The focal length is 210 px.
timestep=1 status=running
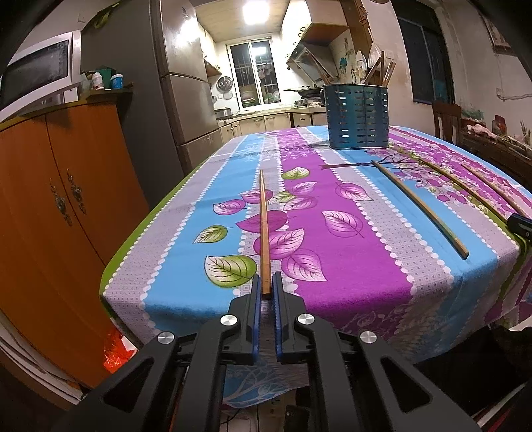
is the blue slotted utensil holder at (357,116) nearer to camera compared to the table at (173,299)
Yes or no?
No.
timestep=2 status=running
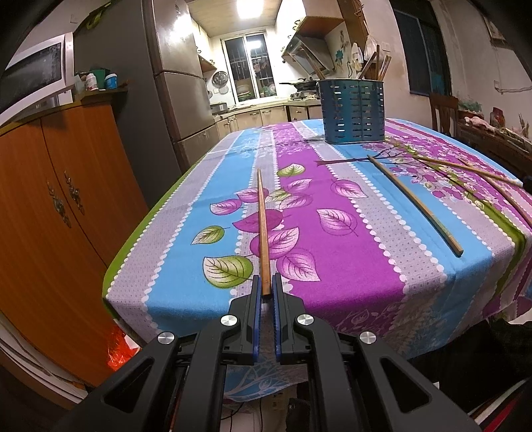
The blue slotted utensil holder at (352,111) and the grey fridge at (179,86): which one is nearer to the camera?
The blue slotted utensil holder.
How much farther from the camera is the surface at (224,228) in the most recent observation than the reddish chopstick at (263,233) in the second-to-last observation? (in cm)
2.8 cm.
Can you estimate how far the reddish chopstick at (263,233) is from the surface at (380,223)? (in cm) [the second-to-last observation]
10.8 cm.
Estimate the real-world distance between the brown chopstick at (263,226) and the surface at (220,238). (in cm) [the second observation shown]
4.4 cm.
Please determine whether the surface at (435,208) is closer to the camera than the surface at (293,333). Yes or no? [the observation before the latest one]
No.
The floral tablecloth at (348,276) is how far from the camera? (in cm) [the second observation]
13.1 cm.
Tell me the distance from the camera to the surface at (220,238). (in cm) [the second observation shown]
19.5 cm.
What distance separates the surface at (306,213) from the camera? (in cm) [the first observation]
20.3 cm.
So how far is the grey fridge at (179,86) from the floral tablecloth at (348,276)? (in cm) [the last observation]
106.8 cm.
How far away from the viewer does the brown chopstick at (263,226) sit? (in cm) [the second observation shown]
18.6 cm.
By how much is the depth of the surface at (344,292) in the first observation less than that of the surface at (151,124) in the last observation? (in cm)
63.4 cm.
